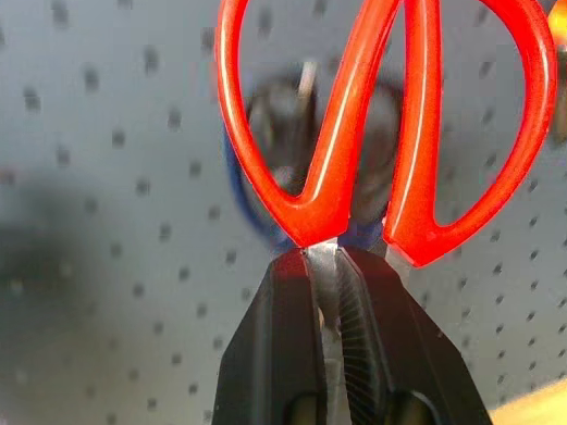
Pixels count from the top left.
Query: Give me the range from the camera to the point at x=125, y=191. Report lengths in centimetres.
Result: Roughly 19.6 cm.
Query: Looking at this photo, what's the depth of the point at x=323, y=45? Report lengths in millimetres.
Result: Roughly 182 mm.
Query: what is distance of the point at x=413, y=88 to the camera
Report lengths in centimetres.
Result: Roughly 9.0 cm.
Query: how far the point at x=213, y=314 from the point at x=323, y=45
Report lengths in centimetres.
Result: Roughly 14.8 cm.
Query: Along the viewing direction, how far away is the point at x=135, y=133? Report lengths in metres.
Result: Roughly 0.185 m.
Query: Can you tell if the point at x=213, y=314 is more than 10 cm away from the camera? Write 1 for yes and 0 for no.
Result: 1
